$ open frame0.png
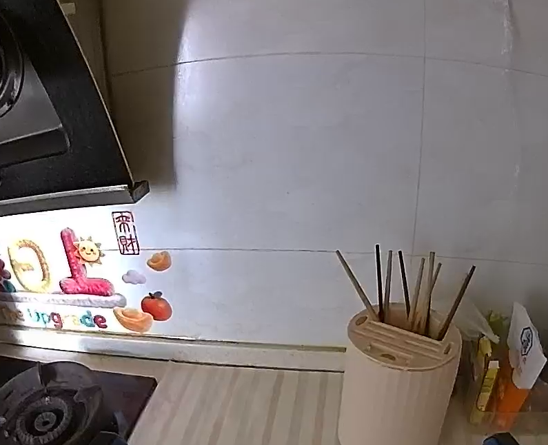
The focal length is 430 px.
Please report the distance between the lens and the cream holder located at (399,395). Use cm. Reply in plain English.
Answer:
Its depth is about 42.7 cm.
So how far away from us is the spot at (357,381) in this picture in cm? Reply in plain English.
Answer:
I'd say 45.9 cm.
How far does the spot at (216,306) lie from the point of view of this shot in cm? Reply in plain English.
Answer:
It's 69.4 cm away.
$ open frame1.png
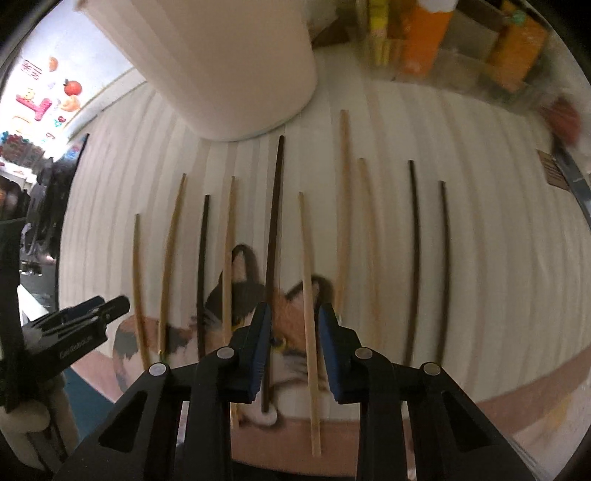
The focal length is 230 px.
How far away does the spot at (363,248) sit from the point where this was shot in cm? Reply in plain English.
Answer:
Close to 13.7 cm.
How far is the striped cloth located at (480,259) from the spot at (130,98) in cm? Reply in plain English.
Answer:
About 44.7 cm, straight-line.
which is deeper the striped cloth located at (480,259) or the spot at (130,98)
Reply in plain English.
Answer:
the spot at (130,98)
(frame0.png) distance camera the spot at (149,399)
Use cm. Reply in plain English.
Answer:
Estimated at 64.6 cm.
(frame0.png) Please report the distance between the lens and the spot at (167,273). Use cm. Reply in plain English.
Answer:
Somewhere near 68.6 cm.
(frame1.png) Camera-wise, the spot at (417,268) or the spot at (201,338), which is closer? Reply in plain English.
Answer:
That's the spot at (417,268).
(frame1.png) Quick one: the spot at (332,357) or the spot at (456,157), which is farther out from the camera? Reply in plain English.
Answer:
I'd go with the spot at (456,157).
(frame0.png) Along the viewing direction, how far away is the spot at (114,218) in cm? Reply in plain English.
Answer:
66.4 cm or so.
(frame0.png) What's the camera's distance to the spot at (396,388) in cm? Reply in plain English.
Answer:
Maybe 42.5 cm.
